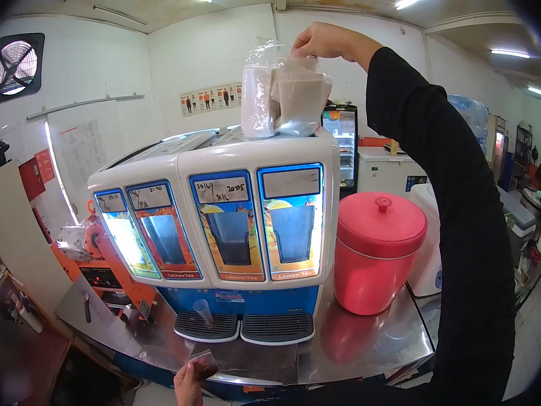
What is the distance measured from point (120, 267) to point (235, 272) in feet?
1.673

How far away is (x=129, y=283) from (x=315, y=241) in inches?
28.66

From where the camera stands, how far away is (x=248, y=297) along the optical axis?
673mm

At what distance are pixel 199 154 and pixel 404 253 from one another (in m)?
0.623

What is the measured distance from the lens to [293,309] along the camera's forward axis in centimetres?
67.8

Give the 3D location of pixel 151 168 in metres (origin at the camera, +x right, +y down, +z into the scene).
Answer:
(-0.225, -0.067, 0.345)

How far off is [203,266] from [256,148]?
29.0cm

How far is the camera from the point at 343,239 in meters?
0.599

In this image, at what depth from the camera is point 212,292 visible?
64.5 cm

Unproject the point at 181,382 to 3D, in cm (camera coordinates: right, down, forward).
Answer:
(-19.1, 39.3, 29.6)

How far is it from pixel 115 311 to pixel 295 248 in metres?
0.911

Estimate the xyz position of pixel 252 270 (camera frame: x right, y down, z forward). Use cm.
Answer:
(-3.9, 14.8, 44.0)

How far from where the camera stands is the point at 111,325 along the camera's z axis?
771mm

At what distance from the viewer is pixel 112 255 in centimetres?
56.9

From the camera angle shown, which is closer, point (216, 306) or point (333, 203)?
point (333, 203)

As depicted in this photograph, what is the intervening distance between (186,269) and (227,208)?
0.213m

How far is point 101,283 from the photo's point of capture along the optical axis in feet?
1.919

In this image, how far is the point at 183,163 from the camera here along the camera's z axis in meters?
0.338

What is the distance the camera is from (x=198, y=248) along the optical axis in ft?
1.388
